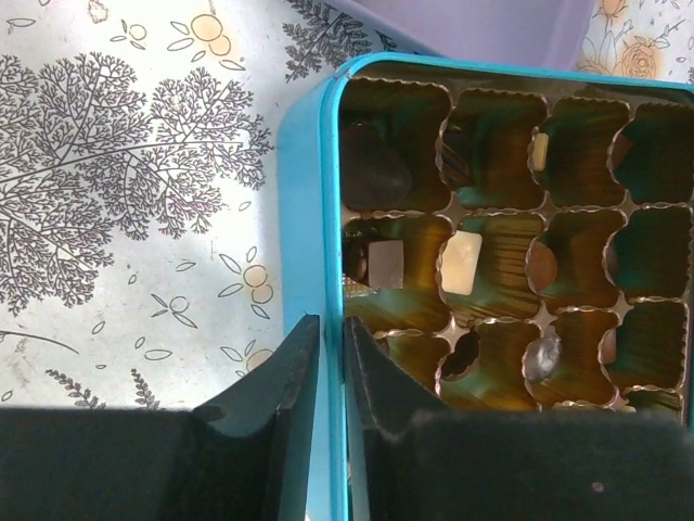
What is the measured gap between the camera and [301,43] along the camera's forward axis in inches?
7.35

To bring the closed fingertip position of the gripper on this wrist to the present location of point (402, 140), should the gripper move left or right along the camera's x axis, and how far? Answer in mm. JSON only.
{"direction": "right", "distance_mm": 26}

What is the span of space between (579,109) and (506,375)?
11.2 cm

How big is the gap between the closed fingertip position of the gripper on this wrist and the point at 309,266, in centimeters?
2.0

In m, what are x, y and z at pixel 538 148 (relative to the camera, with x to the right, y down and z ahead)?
(0.081, -0.048, 0.199)

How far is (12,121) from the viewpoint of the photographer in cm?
15.3

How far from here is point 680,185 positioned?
19.2cm

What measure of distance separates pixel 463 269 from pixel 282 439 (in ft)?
0.456

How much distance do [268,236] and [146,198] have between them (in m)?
0.048

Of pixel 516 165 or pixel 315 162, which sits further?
pixel 516 165

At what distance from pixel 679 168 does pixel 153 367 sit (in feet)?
0.740

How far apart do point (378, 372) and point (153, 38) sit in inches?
5.76

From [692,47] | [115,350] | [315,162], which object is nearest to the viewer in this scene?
[315,162]

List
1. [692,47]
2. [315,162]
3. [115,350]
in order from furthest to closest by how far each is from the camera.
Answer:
[692,47]
[115,350]
[315,162]

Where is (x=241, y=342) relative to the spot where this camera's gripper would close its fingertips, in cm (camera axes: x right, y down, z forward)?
(-3.8, 1.3, 4.0)

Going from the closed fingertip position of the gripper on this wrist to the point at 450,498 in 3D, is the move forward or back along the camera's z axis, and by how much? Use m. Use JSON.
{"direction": "back", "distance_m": 0.112}

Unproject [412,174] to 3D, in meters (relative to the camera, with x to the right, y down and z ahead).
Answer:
(0.024, -0.032, 0.176)

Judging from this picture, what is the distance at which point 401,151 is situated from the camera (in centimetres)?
17.8

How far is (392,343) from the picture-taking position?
0.565 feet

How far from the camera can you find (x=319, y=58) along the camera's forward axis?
0.623 ft

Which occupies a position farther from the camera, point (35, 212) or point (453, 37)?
point (453, 37)

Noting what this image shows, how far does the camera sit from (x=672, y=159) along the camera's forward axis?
19.3 centimetres

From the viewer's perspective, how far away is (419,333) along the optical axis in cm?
17.0

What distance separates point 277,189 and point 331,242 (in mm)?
61

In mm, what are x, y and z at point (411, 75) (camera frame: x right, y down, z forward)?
(20, -58, 148)

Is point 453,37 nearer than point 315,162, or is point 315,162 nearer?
point 315,162

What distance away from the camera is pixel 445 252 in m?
0.196
